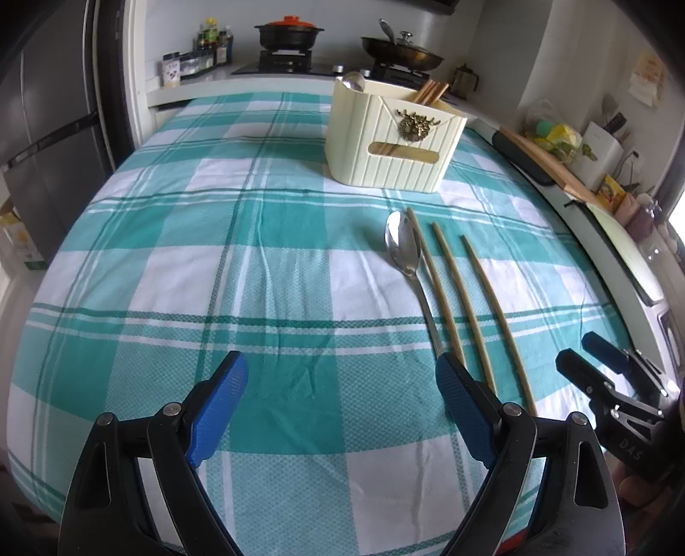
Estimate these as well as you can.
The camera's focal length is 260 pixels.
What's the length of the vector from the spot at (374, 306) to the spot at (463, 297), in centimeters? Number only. 9.3
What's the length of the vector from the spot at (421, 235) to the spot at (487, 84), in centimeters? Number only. 112.4
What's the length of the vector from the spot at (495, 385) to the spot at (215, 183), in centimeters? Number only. 37.1
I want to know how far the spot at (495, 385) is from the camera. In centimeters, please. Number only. 18.4
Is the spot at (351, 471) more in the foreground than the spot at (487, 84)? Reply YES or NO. YES.
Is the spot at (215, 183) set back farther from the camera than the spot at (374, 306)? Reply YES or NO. YES.
